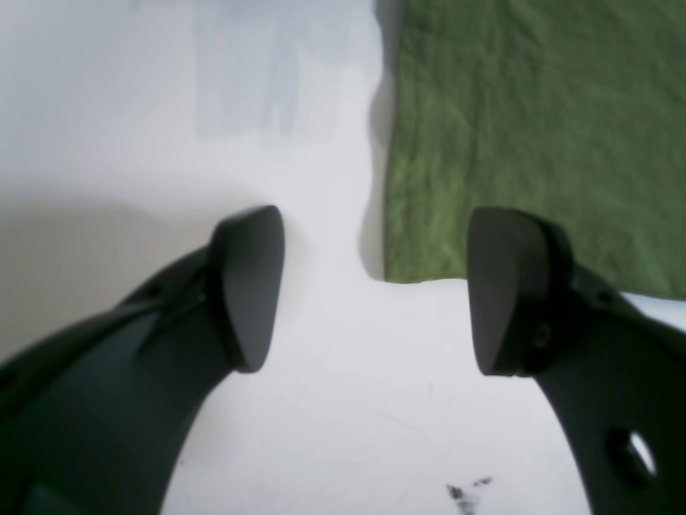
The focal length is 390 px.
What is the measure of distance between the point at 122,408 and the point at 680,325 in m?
0.21

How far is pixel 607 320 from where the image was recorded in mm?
64

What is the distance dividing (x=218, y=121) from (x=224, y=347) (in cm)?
10.8

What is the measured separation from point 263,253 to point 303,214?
0.06 meters

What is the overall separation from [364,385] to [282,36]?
151 mm

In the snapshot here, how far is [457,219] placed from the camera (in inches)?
6.30

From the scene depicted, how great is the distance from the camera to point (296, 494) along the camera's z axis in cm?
14.4

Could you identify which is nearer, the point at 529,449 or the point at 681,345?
the point at 681,345

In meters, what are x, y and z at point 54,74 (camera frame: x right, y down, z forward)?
(-0.112, -0.072, 0.164)

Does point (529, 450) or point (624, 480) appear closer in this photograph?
point (624, 480)

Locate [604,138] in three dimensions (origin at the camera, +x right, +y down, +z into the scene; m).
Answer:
(0.125, -0.057, 0.173)

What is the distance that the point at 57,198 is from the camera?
6.16 inches

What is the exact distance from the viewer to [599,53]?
0.594 ft

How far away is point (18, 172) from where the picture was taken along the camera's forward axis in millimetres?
157

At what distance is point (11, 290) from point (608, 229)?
0.24 metres

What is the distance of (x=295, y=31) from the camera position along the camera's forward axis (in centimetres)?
17.3

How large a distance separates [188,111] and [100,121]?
33 mm

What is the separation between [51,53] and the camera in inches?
6.49

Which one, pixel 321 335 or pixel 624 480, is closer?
pixel 624 480

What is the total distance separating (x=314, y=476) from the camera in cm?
14.5

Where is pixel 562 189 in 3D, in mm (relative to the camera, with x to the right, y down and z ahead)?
(100, -31, 167)
